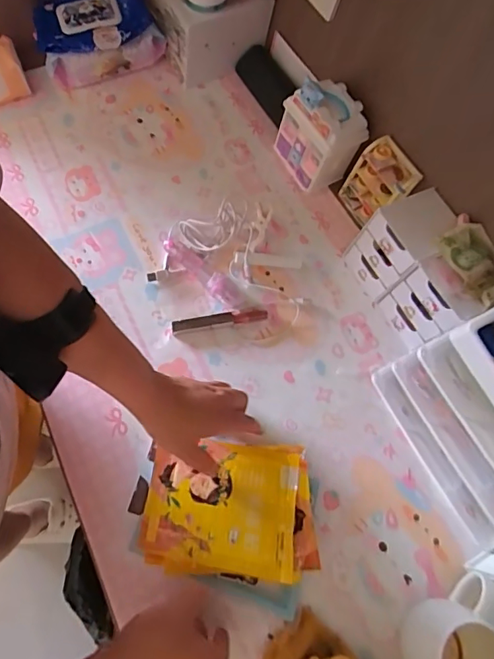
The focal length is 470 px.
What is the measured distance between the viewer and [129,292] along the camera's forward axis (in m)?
0.628

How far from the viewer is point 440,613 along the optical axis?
54.3 cm

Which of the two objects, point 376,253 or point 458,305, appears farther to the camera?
point 376,253

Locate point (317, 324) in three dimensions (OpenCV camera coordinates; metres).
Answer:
(0.090, -0.015, 0.661)

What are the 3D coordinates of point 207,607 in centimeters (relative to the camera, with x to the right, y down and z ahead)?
(-4.8, 28.1, 54.9)

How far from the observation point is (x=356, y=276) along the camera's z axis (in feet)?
2.249

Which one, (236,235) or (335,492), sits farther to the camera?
(236,235)

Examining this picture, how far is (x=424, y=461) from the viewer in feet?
2.070

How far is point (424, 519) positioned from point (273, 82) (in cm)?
64.8

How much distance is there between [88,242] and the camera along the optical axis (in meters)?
0.638

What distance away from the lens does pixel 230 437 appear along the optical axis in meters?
0.577

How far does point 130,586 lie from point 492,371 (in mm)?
422

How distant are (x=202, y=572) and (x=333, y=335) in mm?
317

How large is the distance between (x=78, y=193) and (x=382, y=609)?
636 mm

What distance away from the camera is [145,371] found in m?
0.474

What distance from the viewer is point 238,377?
2.044 ft

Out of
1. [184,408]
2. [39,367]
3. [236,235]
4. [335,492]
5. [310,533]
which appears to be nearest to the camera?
[39,367]

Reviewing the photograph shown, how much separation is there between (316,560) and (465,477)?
18.4 cm

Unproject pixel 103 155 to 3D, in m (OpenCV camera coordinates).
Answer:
(-0.227, -0.277, 0.684)

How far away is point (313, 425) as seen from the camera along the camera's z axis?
62.7 centimetres

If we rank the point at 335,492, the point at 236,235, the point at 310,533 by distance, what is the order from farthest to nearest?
the point at 236,235 → the point at 335,492 → the point at 310,533

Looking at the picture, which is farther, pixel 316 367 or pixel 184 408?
pixel 316 367

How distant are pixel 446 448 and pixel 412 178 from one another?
1.051 feet
